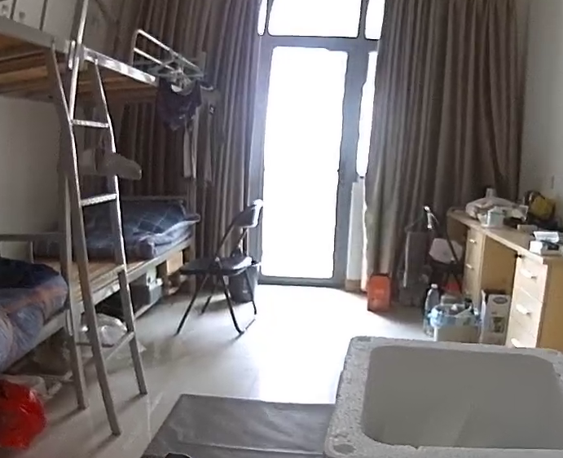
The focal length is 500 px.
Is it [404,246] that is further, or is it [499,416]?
[404,246]

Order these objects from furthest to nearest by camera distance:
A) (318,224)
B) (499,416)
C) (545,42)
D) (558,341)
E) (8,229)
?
1. (318,224)
2. (545,42)
3. (8,229)
4. (558,341)
5. (499,416)

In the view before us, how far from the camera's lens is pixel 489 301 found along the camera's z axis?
2.528 meters

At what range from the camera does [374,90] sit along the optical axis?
373.2cm

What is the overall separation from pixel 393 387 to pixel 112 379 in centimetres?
224.1

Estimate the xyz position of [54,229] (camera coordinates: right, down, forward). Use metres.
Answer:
(-1.692, -0.056, 3.461)

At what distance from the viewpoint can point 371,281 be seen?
355.0cm

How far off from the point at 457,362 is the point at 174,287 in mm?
3378

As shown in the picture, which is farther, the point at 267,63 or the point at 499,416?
the point at 267,63

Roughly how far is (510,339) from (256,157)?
2466 mm

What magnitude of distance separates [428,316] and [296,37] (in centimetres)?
250.2

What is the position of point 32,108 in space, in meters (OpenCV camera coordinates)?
(-1.712, -0.846, 3.041)

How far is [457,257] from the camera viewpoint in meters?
3.140

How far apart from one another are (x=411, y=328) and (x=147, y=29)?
3153 mm

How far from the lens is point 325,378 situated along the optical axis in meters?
2.396

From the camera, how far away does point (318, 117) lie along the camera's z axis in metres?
3.979

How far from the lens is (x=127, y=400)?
6.900 ft

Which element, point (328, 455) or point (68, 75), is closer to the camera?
point (328, 455)

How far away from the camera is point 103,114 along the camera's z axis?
203.3 cm

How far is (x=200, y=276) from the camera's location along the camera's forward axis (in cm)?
341.7

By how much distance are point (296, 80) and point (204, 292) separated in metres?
1.803

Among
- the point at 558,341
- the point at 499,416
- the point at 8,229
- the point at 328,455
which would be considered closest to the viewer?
the point at 328,455

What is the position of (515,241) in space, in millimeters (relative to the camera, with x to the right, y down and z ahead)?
(1089, 41, 2178)
